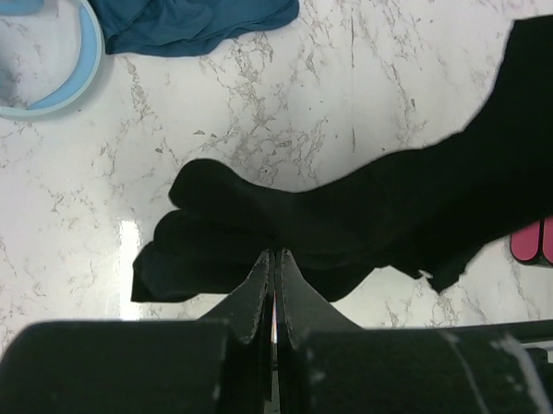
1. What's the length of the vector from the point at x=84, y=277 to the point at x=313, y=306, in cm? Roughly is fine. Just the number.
47
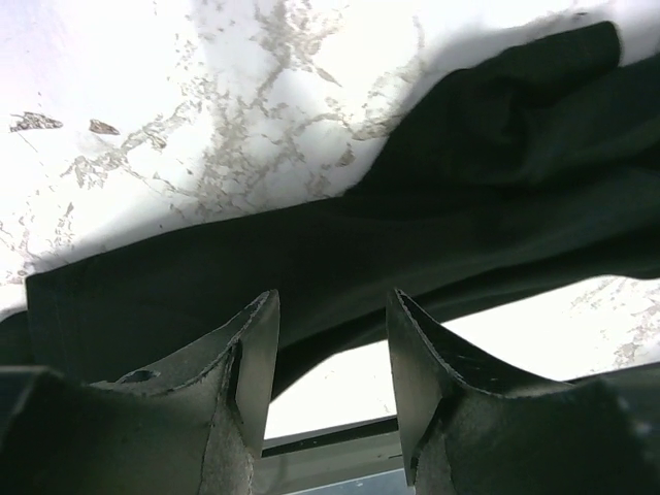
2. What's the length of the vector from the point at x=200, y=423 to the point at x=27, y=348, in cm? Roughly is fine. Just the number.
19
